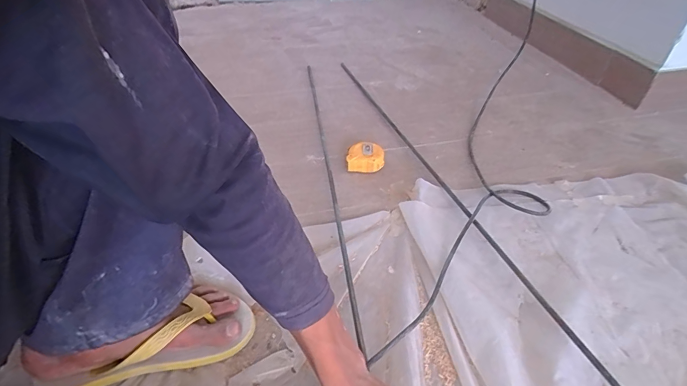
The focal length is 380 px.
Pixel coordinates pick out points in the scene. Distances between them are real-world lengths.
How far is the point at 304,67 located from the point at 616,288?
33.67 inches

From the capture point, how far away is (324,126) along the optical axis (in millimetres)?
827

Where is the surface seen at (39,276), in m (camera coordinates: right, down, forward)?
(-0.262, 0.072, 0.331)

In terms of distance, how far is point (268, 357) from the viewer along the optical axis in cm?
44.7

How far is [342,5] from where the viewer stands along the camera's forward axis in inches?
57.92

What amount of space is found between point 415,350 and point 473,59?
894 mm

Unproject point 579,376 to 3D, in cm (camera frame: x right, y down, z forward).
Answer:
(26.1, 20.4, 42.5)

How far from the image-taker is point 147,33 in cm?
23.0

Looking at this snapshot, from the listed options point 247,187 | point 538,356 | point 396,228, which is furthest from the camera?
point 396,228

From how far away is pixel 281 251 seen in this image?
1.018 feet

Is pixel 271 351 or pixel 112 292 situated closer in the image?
pixel 112 292

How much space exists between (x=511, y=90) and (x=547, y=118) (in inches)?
5.86

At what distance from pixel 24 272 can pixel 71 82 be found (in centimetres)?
21.4

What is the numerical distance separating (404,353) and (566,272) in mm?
276

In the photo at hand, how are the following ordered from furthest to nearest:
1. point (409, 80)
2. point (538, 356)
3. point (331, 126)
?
point (409, 80), point (331, 126), point (538, 356)

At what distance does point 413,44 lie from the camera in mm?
1238

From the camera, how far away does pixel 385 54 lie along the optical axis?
1.124m

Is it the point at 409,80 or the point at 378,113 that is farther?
the point at 409,80

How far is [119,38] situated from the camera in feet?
0.699

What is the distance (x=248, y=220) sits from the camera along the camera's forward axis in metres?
0.300

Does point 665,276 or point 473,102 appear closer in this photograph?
point 665,276

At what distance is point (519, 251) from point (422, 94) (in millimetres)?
509

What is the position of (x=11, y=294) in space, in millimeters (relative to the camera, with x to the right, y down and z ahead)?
(-279, 86, 323)
